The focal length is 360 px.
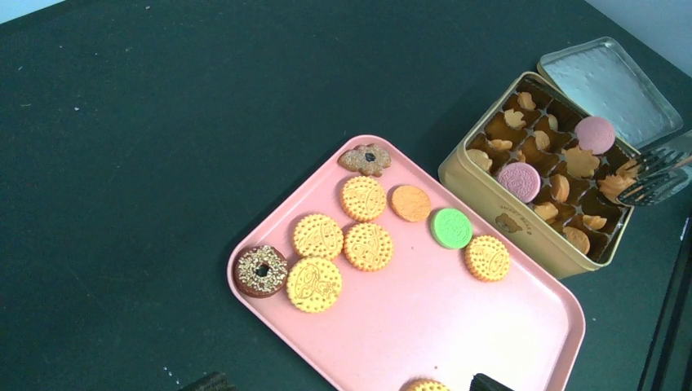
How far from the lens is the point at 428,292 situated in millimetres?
337

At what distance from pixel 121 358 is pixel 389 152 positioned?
301mm

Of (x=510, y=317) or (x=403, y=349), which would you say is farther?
(x=510, y=317)

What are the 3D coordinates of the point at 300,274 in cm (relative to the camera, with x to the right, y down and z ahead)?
(-4.1, 6.5, 30.2)

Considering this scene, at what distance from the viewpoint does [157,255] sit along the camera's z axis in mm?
299

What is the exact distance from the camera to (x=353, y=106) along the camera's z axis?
413mm

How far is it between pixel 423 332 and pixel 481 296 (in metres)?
0.07

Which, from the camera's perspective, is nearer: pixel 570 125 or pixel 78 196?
pixel 78 196

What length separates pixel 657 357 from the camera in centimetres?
36.9

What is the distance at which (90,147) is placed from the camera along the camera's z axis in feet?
1.06

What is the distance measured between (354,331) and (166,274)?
0.17 m

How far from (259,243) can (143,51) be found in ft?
0.82

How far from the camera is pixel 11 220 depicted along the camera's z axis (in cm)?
28.5

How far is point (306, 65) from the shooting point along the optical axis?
1.386 ft

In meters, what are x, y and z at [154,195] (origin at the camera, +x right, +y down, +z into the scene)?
(-0.175, -0.002, 0.319)

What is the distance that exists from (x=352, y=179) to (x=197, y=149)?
15.6cm

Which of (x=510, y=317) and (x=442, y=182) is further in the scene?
(x=442, y=182)

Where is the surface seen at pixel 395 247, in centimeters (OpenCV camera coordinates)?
(4.6, 4.8, 34.9)

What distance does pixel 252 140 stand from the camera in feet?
1.20

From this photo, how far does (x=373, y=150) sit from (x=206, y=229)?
18.4 centimetres

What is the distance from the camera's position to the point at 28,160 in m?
0.31

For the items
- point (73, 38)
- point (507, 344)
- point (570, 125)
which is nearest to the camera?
point (507, 344)

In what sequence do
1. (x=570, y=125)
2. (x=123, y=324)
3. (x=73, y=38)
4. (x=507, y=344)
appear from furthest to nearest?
(x=570, y=125) > (x=73, y=38) > (x=507, y=344) > (x=123, y=324)
